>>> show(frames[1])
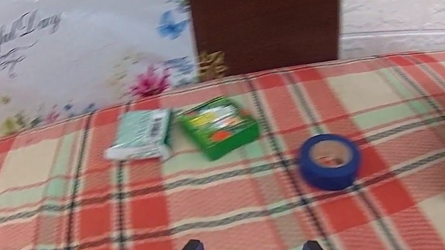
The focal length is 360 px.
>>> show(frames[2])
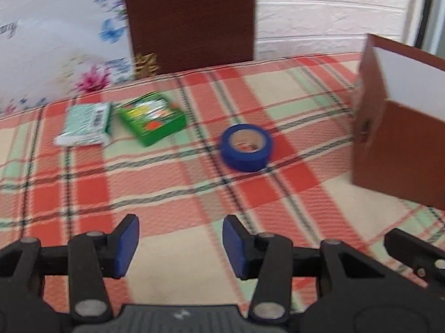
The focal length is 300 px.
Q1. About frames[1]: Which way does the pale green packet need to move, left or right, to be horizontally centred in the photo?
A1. right

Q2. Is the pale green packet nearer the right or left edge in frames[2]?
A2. left

